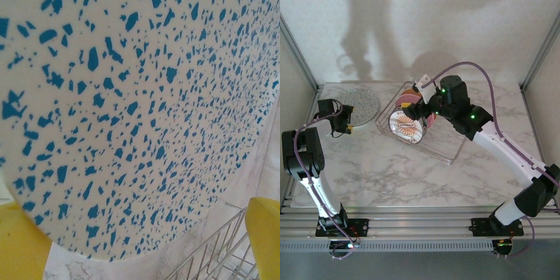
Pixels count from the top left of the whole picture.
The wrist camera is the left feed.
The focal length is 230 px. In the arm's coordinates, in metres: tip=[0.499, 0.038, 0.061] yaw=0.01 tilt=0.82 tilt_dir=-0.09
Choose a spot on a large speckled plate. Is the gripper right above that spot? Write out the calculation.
Large speckled plate: pixel (138, 113)
Spot straight below the gripper: (111, 178)
Error right in the picture ≈ 0.019 m
Error up in the picture ≈ 0.027 m
Picture right, in the arm's axes = (cos(yaw), sin(yaw)) = (cos(0.01), sin(0.01)) = (1.000, 0.010)
Picture up, in the arm's axes = (-sin(yaw), cos(yaw)) = (-0.010, 1.000)
Move = error right × picture right + error up × picture up = 0.019 × (1.000, 0.010) + 0.027 × (-0.010, 1.000) = (0.019, 0.027) m
Goal = tip + move = (0.499, 0.038) + (0.019, 0.027) = (0.518, 0.065) m
Distance to move = √(0.019² + 0.027²) = 0.033 m
Lined up (within 0.02 m)? 0.033 ≥ 0.02, so no
